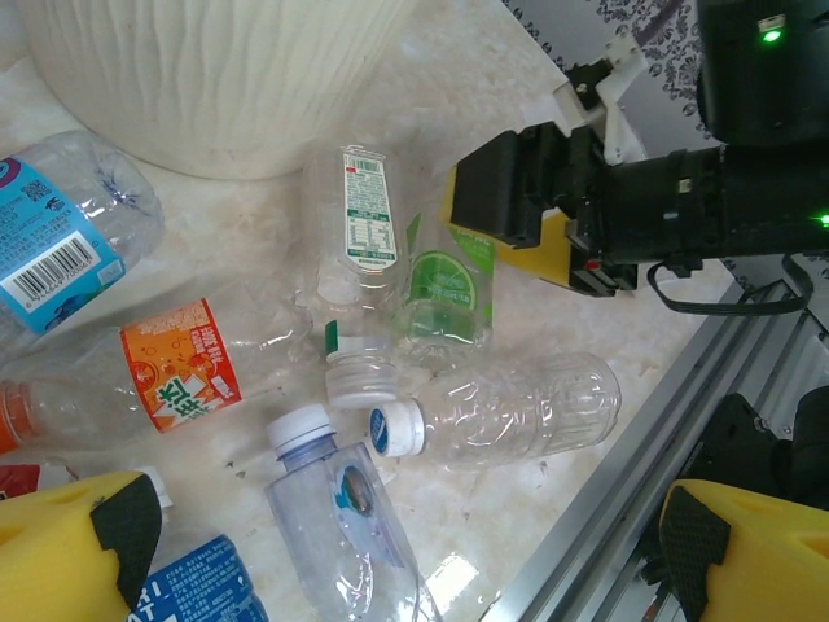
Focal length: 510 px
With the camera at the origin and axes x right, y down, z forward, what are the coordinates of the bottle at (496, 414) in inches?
2.0, 2.2, 11.3

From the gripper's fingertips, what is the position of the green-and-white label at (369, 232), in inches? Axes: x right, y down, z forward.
-0.9, -3.2, 8.1

